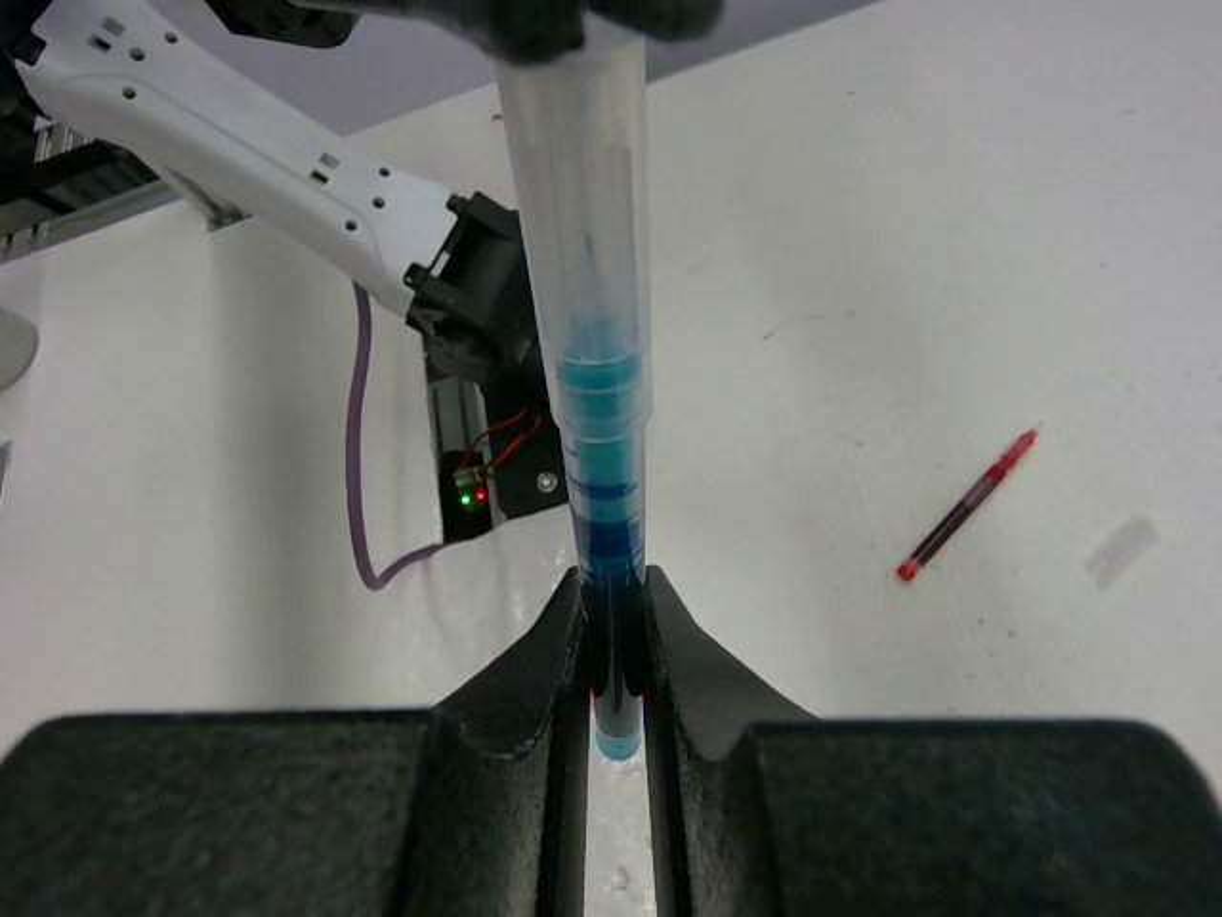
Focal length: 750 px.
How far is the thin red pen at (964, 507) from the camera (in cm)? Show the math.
Physical size ≈ 11.9 cm
Edge pixels: (900, 578), (1037, 429)
Apparent size = sqrt((1037 - 900)^2 + (578 - 429)^2) = 202 px
Depth = focal length * physical size / apparent size = 750 * 11.9 / 202 = 44.2 cm
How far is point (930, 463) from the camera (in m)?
0.44
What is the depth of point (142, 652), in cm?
51.9
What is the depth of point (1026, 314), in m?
0.46
